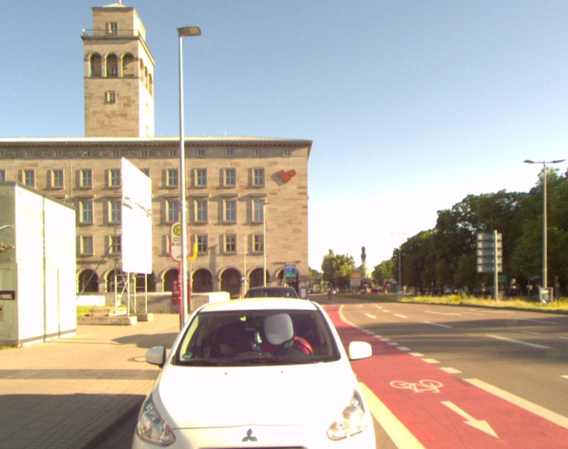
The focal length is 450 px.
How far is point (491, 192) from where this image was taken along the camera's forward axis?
74727 millimetres

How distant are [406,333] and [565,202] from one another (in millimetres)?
50647

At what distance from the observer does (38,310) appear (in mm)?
12114

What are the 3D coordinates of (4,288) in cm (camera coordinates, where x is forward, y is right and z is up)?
(1123, -707, -164)

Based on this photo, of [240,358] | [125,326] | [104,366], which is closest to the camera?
[240,358]

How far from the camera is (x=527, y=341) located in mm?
12171

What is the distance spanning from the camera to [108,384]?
722cm

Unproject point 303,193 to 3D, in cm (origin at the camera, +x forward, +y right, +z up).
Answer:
(5726, 250, 363)

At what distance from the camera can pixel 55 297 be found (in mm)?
13180

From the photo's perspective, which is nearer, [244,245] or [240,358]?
[240,358]

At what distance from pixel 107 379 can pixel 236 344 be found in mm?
4263

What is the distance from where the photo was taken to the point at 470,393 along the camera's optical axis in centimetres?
652

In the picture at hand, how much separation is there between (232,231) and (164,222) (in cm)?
854

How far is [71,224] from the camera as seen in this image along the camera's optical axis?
14664mm

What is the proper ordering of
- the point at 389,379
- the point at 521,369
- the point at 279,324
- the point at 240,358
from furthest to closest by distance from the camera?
the point at 521,369 → the point at 389,379 → the point at 240,358 → the point at 279,324

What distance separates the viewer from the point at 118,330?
17.0m

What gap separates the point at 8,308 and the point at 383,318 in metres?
16.8

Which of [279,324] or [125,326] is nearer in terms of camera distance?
[279,324]

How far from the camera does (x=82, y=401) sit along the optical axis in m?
6.25

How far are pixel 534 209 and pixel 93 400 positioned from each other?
77.8 m

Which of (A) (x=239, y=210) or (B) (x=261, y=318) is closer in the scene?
(B) (x=261, y=318)

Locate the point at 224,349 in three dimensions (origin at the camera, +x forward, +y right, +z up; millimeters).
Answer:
(4635, -641, -1336)

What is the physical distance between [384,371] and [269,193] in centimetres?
4946
